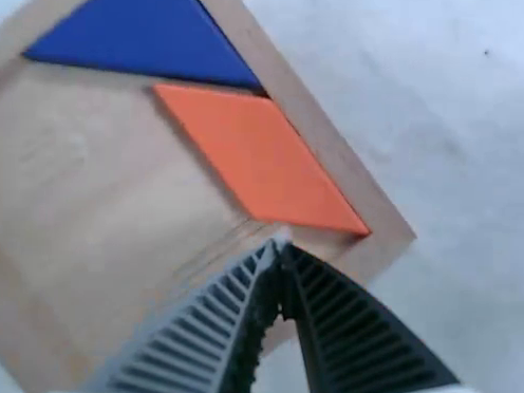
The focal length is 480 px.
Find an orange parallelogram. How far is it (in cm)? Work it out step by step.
Location: (261, 158)
Edges: (226, 187), (297, 132)
Span in the image = √((297 - 226)² + (187 - 132)²) = 90 px
Real span ≈ 2.7 cm
Distance from the camera = focal length × real span / span in the image = 480 × 2.7 / 90 = 14.4 cm
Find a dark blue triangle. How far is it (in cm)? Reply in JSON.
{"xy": [144, 23], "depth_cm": 13.9}
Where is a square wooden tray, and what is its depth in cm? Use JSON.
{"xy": [69, 192], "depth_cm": 14.5}
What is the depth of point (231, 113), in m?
0.142
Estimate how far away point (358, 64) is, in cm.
14.4
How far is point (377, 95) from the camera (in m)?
0.144
